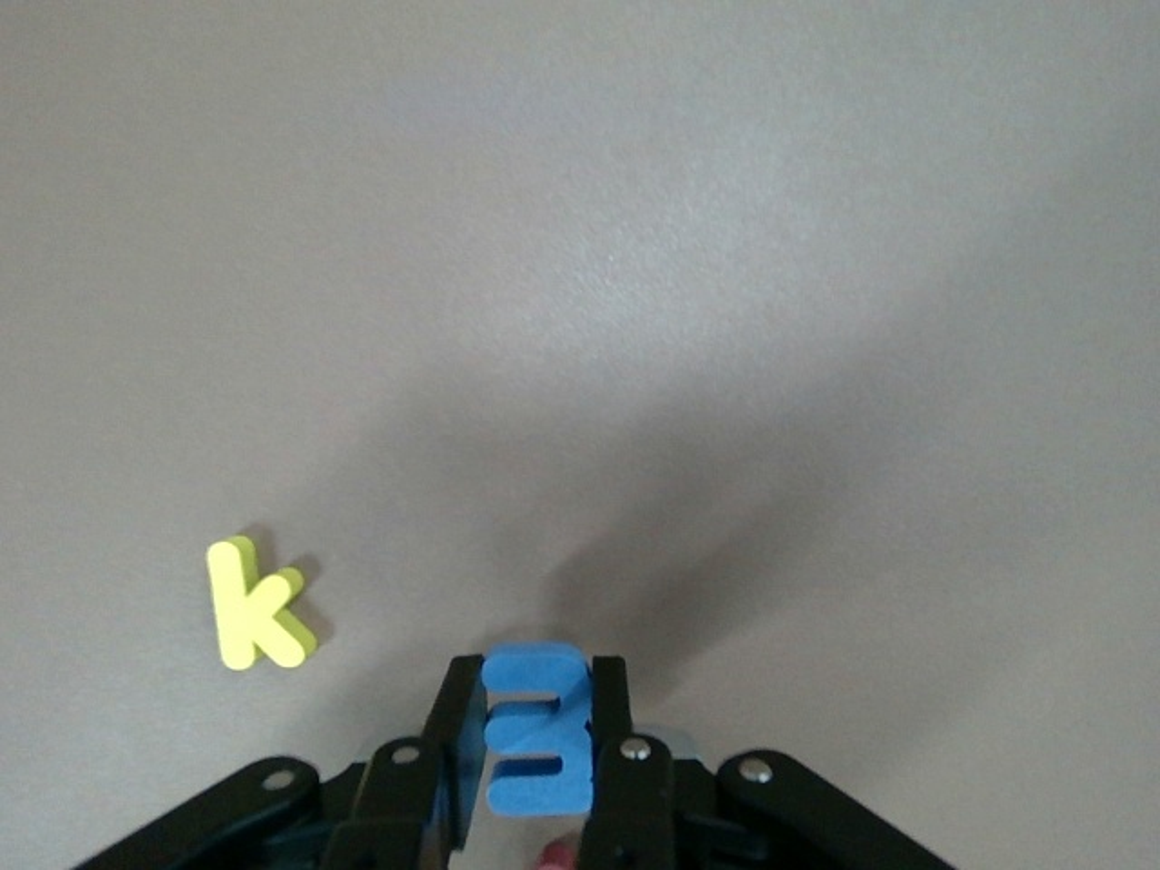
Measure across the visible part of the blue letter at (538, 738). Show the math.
Physical size ≈ 3.5 cm
Edges: (536, 644), (541, 816)
Size in pixels = sqrt((541 - 536)^2 + (816 - 644)^2) = 172 px
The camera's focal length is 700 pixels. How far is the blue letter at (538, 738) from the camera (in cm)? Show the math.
Distance = focal length * physical size / size in pixels = 700 * 3.5 / 172 = 14.2 cm
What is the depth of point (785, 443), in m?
0.169
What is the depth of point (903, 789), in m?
0.176
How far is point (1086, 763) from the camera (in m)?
0.172
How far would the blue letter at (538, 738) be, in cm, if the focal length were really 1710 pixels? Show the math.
Distance = focal length * physical size / size in pixels = 1710 * 3.5 / 172 = 34.8 cm
